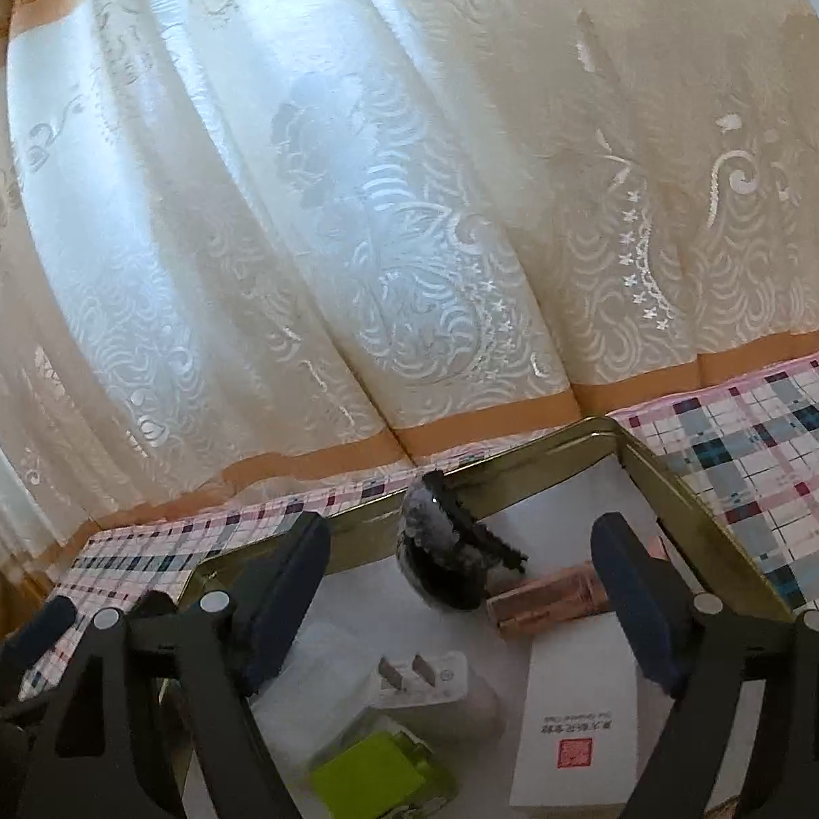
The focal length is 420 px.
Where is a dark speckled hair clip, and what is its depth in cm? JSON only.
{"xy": [448, 556], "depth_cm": 18.3}
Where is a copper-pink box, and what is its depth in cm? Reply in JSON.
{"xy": [549, 600], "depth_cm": 14.4}
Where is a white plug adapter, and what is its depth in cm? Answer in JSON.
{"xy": [428, 674], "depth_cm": 12.0}
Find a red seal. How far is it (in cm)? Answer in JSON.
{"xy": [575, 753], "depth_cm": 9.4}
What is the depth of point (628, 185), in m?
0.216
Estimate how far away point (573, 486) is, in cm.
23.2
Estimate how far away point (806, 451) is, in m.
0.188
